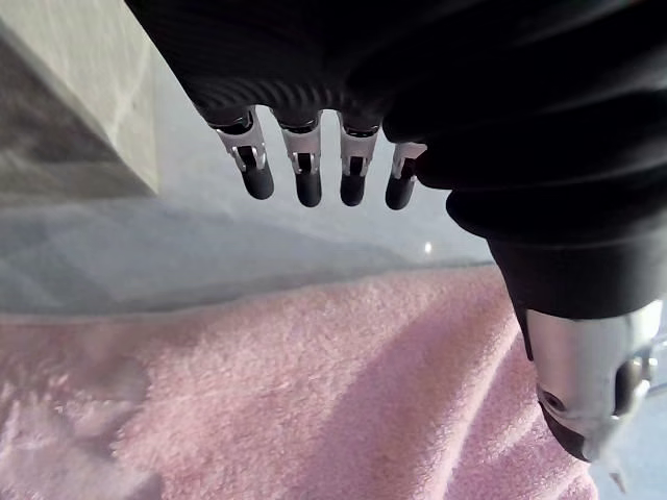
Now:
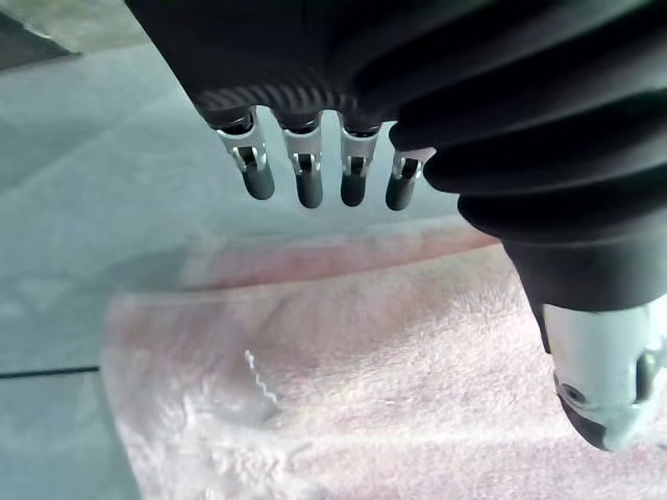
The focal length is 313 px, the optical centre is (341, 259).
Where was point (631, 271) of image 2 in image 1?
on the gripper
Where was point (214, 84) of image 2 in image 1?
on the gripper
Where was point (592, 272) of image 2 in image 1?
on the gripper
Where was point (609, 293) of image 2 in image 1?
on the gripper
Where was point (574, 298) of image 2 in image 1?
on the gripper
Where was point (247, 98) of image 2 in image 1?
on the gripper
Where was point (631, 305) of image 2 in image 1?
on the gripper
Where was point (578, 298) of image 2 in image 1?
on the gripper
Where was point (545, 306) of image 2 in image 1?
on the gripper
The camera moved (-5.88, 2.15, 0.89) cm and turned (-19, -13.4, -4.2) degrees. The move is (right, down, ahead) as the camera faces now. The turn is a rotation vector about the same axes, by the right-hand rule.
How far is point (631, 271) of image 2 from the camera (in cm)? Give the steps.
Match in image 1: it moves with the camera, so can't triangulate
Depth by eye ≈ 5.4 cm
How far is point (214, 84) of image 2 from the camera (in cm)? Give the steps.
Match in image 1: it moves with the camera, so can't triangulate
Depth by eye ≈ 7.4 cm
